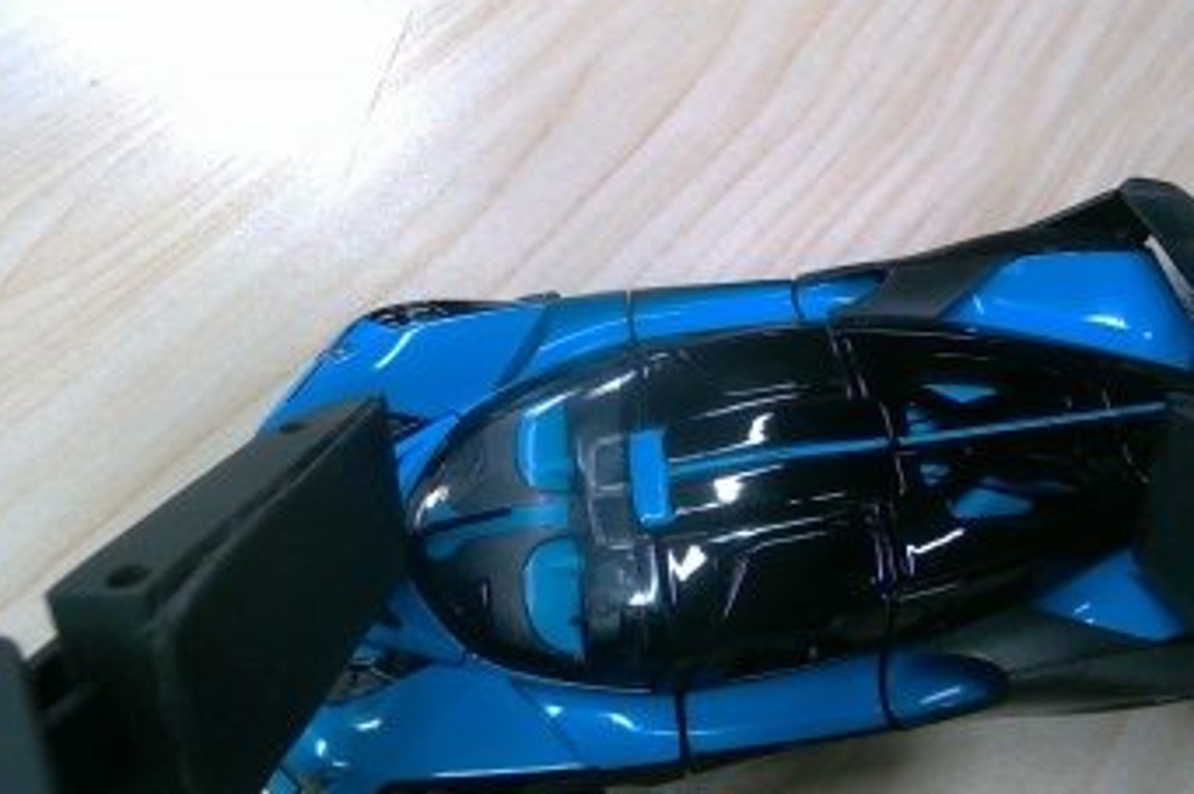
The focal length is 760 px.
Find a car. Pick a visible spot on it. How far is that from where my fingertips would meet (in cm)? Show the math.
Where the fingertips would meet: pixel (762, 418), depth ≈ 11.2 cm
Car: pixel (772, 487), depth ≈ 8.7 cm
Forward = object depth - fingertip depth = 8.7 - 11.2 = -2.5 cm
Right of the fingertips ≈ -0.1 cm
Down from the fingertips ≈ 0.6 cm
Distance = sqrt(forward^2 + right^2 + down^2) = sqrt((-2.5)^2 + (-0.1)^2 + 0.6^2) = 2.6 cm
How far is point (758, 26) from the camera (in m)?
0.166
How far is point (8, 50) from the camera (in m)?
0.158
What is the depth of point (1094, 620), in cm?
8.9
